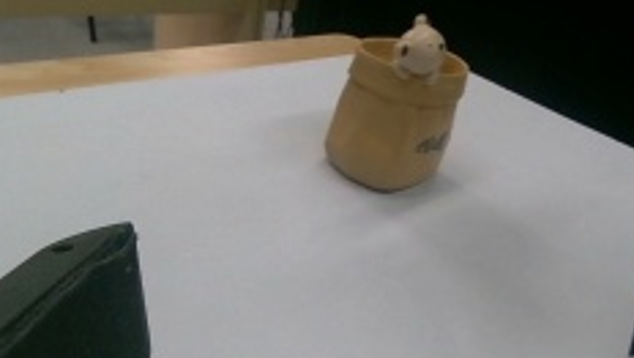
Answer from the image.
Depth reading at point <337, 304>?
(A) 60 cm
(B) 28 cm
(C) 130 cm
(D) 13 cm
(B) 28 cm
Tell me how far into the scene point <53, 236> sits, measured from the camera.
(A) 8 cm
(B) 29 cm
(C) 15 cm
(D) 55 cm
(B) 29 cm
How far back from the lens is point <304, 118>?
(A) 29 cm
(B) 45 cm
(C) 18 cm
(B) 45 cm
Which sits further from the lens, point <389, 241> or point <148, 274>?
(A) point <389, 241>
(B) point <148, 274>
(A) point <389, 241>
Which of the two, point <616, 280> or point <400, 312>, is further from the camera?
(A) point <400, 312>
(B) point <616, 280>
(B) point <616, 280>
